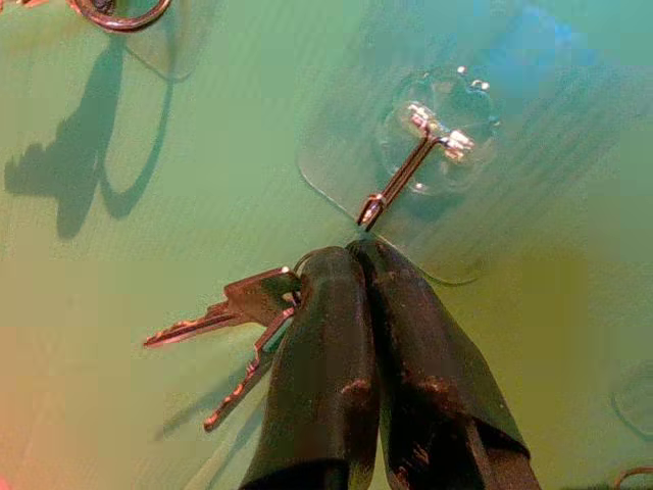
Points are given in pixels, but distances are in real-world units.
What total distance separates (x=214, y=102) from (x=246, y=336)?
2.79 inches

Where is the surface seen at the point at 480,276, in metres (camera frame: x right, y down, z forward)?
(0.037, 0.009, 0.101)

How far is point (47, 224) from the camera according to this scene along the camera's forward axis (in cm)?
15.4

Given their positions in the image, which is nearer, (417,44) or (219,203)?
(417,44)

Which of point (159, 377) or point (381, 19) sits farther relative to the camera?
point (159, 377)

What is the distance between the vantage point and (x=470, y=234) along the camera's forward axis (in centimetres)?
9.9

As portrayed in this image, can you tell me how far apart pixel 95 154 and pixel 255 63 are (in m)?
0.07

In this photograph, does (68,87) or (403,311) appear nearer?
(403,311)

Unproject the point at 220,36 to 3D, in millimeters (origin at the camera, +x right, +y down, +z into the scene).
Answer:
(-27, -53, 107)

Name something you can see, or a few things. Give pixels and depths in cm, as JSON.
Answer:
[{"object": "metal hook", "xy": [403, 178], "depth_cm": 10.1}]

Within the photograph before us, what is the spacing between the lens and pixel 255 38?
103mm

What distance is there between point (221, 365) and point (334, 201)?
0.07 m

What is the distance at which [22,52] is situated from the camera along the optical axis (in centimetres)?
13.4

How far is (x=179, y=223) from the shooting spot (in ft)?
0.42

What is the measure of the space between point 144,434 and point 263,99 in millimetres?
146

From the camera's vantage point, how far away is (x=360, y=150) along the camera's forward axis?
103 mm

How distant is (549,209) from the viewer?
91 mm

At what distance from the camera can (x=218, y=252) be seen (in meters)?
0.13
